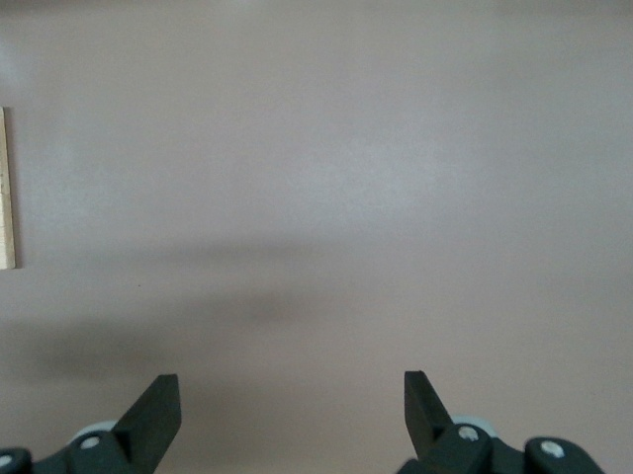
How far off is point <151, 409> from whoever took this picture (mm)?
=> around 125 mm
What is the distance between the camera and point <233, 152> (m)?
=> around 0.558 m
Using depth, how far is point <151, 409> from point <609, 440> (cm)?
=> around 74.7 cm
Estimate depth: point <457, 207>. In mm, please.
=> around 566 mm
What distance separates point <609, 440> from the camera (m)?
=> around 0.599 m
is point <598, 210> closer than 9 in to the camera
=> nope
